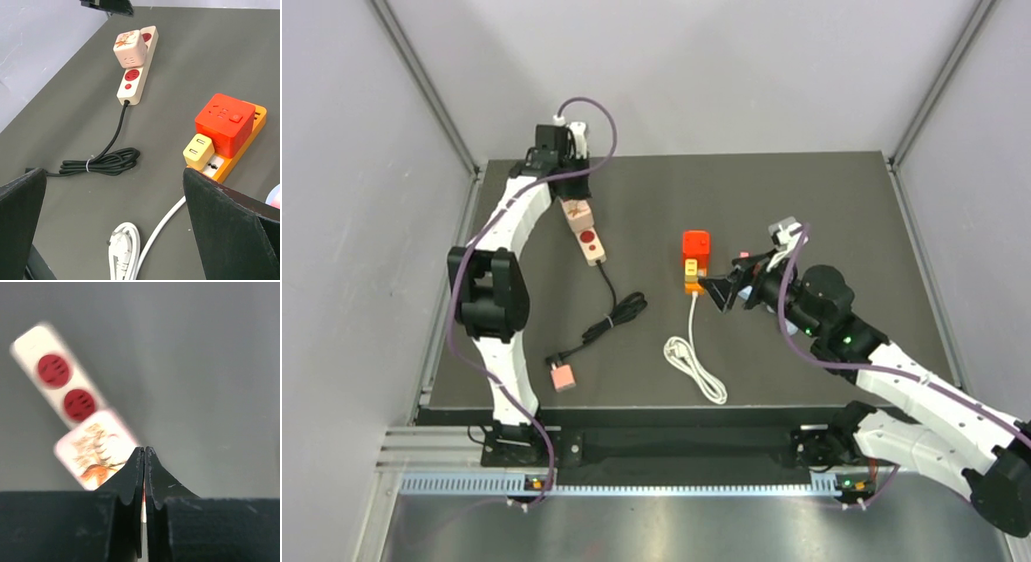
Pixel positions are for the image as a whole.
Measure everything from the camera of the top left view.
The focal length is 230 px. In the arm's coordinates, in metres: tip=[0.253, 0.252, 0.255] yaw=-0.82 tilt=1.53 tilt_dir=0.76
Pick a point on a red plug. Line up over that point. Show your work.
Red plug: pixel (224, 124)
Spot straight below the gripper: (180, 250)
Error right in the image ≈ 0.096 m
Error up in the image ≈ 0.126 m
Image right, in the arm's axes = (cos(yaw), sin(yaw)) = (cos(-0.82), sin(-0.82)) = (0.682, -0.731)
Image up, in the arm's axes = (-sin(yaw), cos(yaw)) = (0.731, 0.682)
Move = error right · image right + error up · image up = 0.096 · (0.682, -0.731) + 0.126 · (0.731, 0.682) = (0.158, 0.016) m
Target = tip + move = (0.253, 0.252) + (0.158, 0.016) = (0.411, 0.268) m
Length of the move = √(0.158² + 0.016²) = 0.159 m
Lined up already (within 0.02 m)? 0.159 ≥ 0.02, so no
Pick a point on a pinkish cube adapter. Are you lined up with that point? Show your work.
Pinkish cube adapter: pixel (129, 49)
Spot straight below the gripper: (180, 250)
Error right in the image ≈ -0.029 m
Error up in the image ≈ 0.384 m
Image right, in the arm's axes = (cos(yaw), sin(yaw)) = (cos(-0.82), sin(-0.82)) = (0.682, -0.731)
Image up, in the arm's axes = (-sin(yaw), cos(yaw)) = (0.731, 0.682)
Move = error right · image right + error up · image up = -0.029 · (0.682, -0.731) + 0.384 · (0.731, 0.682) = (0.261, 0.283) m
Target = tip + move = (0.253, 0.252) + (0.261, 0.283) = (0.514, 0.535) m
Length of the move = √(0.261² + 0.283²) = 0.385 m
Lined up (within 0.02 m)? 0.385 ≥ 0.02, so no
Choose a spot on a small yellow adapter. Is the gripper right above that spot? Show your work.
Small yellow adapter: pixel (199, 149)
Spot straight below the gripper: (180, 250)
Error right in the image ≈ 0.058 m
Error up in the image ≈ 0.109 m
Image right, in the arm's axes = (cos(yaw), sin(yaw)) = (cos(-0.82), sin(-0.82)) = (0.682, -0.731)
Image up, in the arm's axes = (-sin(yaw), cos(yaw)) = (0.731, 0.682)
Move = error right · image right + error up · image up = 0.058 · (0.682, -0.731) + 0.109 · (0.731, 0.682) = (0.119, 0.032) m
Target = tip + move = (0.253, 0.252) + (0.119, 0.032) = (0.372, 0.284) m
Length of the move = √(0.119² + 0.032²) = 0.123 m
Lined up (within 0.02 m)? 0.123 ≥ 0.02, so no
